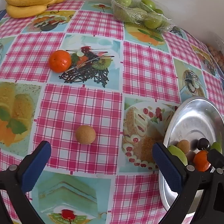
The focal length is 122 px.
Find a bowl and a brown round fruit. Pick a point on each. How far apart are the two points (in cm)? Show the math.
Bowl: at (197, 109), depth ≈ 19.0 cm
Brown round fruit: at (85, 134), depth ≈ 14.4 cm
Gap across the image ≈ 21.9 cm
Depth gap = 19.0 - 14.4 = 4.6 cm
Straight-line distance = √(gap across the image² + depth gap²) = √(21.9² + 4.6²) = 22.4 cm
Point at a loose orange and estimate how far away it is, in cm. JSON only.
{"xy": [60, 60], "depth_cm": 16.7}
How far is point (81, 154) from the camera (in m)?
0.156
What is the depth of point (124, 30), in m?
0.244
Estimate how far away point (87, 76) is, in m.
0.194
